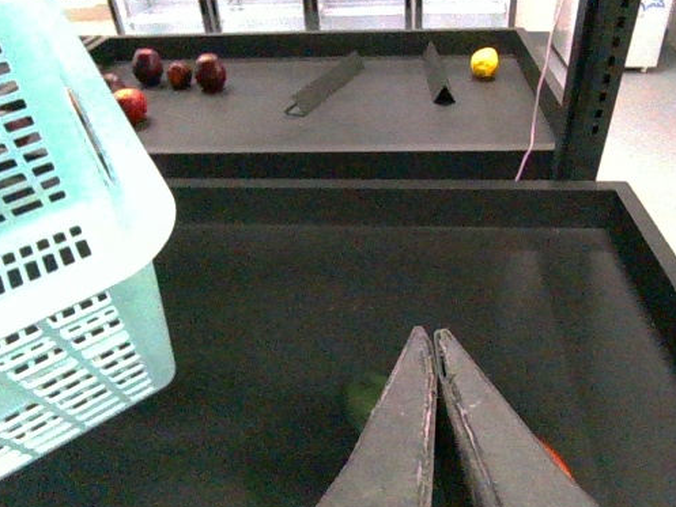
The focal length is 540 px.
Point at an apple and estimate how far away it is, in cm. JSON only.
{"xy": [210, 67], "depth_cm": 127.8}
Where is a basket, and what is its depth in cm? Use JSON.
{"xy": [64, 205], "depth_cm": 43.1}
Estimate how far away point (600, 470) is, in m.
0.500
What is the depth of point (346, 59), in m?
1.397
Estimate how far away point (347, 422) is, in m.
0.543
